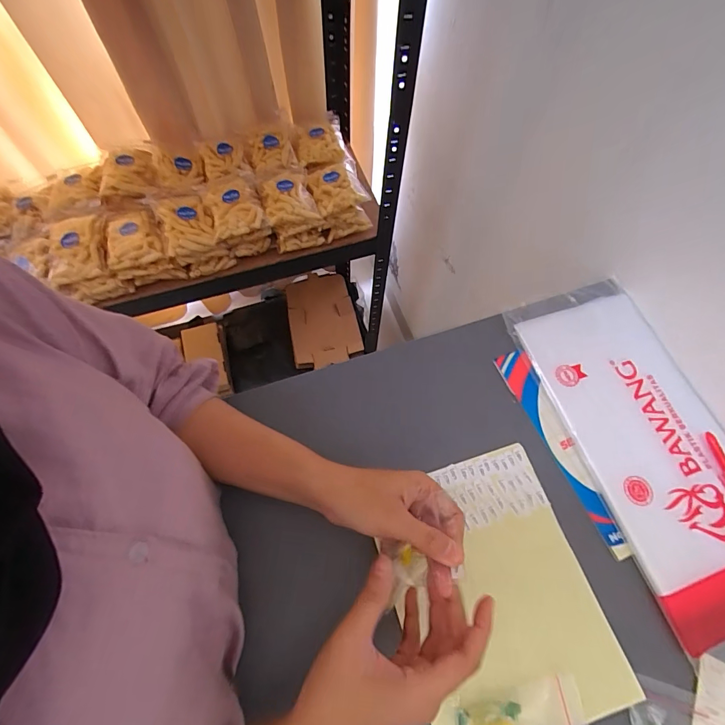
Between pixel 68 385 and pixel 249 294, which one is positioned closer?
pixel 68 385

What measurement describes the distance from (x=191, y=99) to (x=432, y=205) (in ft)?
1.93

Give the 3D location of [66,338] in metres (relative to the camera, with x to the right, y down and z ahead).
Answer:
(-0.187, -0.015, 0.247)

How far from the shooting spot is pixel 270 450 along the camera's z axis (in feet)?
1.00

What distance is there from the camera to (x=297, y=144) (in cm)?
74.5

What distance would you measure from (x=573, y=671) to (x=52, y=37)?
102.7 cm

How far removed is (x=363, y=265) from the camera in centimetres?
154.0

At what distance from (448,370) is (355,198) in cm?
41.5

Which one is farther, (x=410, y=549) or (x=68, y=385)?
(x=410, y=549)

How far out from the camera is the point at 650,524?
353mm

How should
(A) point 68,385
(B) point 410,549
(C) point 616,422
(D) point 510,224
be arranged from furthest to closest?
(D) point 510,224, (C) point 616,422, (B) point 410,549, (A) point 68,385

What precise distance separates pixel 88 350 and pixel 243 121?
711mm

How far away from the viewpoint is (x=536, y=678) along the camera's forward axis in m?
0.30

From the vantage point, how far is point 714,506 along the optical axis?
1.192 ft

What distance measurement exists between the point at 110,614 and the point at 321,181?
68.5 centimetres

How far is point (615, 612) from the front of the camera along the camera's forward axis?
331 millimetres

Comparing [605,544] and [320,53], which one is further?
[320,53]

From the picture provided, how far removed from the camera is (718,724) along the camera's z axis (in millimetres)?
302

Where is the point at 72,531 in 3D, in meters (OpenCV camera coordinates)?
(-0.138, 0.080, 0.187)

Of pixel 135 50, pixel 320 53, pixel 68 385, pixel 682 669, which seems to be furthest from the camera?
pixel 320 53

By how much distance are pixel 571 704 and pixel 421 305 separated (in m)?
1.22

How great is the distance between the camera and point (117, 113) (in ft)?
2.31

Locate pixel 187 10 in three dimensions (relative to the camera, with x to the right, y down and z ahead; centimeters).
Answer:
(-29.1, -58.7, 65.5)
